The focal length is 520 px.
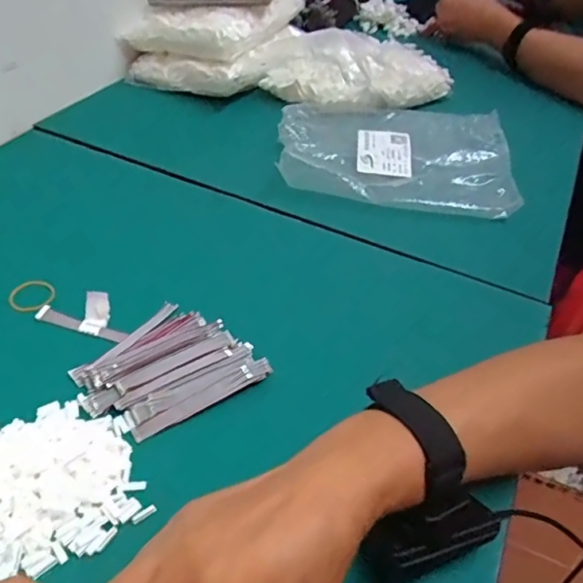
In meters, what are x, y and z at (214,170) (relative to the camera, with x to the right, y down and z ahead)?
(-0.105, -0.165, 0.713)

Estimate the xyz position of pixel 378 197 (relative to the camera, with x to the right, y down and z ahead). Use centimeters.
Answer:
(8.8, -9.5, 52.8)

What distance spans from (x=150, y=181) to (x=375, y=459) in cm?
42.1

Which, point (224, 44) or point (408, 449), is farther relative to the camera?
point (224, 44)

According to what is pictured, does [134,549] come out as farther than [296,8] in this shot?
No

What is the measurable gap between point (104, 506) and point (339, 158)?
0.426 metres

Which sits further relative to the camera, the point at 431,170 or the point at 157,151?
the point at 157,151

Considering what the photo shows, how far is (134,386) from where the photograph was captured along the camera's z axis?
360 millimetres

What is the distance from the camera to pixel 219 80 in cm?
66.8

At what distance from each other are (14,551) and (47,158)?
0.431 m

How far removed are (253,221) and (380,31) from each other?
61.6cm

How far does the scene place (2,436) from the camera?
331 mm

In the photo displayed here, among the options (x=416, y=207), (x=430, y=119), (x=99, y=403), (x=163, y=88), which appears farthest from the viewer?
(x=163, y=88)

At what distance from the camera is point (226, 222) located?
538 millimetres

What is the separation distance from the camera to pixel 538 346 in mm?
342

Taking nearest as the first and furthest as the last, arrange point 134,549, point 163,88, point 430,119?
point 134,549 < point 430,119 < point 163,88

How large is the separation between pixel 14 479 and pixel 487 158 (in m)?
0.547

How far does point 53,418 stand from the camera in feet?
1.142

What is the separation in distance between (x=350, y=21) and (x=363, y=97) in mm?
406

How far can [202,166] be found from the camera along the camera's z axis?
2.354ft

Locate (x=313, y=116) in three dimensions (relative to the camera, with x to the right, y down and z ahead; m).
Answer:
(0.026, -0.207, 0.619)

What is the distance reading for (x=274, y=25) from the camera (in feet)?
2.345

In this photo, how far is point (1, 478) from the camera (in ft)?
1.006
